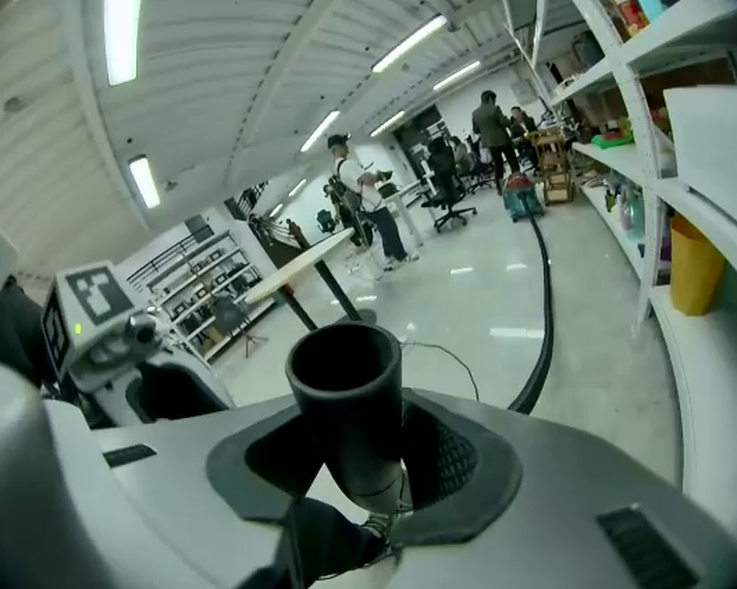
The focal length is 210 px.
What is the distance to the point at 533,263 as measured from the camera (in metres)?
1.356

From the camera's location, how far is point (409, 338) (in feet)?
4.734

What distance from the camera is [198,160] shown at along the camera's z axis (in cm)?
232.0

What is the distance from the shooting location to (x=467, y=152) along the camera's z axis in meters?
3.427

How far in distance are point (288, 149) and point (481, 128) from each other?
3.896 metres

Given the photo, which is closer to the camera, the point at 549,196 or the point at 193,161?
the point at 549,196

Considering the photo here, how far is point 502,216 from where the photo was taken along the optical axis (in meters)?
2.315

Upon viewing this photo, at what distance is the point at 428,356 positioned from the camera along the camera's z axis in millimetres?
1218

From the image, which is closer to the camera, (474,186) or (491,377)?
(491,377)

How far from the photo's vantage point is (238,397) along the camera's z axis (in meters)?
1.775

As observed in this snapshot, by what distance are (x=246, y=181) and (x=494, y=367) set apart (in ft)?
17.564

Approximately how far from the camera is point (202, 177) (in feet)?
9.165

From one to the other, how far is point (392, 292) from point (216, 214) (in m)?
4.249

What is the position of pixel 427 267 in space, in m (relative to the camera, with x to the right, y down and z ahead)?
(0.636, -0.289, 2.199)

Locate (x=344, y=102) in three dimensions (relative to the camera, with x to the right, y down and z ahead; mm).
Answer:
(-483, -3930, 3323)

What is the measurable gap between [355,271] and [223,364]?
8.321 feet

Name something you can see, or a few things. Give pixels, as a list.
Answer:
- hose (344,395)
- yellow bin (693,267)

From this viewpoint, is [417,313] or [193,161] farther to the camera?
[193,161]
